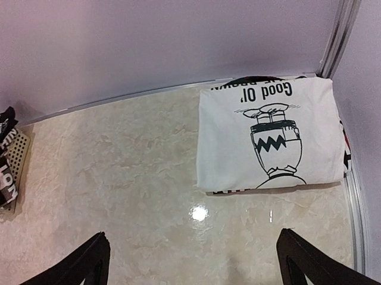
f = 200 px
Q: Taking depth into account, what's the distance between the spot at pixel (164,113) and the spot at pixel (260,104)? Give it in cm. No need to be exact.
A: 22 centimeters.
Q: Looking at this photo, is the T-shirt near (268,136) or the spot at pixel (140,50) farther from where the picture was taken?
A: The spot at pixel (140,50).
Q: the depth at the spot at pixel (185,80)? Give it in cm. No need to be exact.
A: 49 centimeters.
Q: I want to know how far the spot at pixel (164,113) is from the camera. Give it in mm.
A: 466 millimeters.
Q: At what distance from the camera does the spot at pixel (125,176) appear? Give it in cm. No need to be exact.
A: 42 centimeters.
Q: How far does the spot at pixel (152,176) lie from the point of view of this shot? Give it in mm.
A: 404 millimeters.
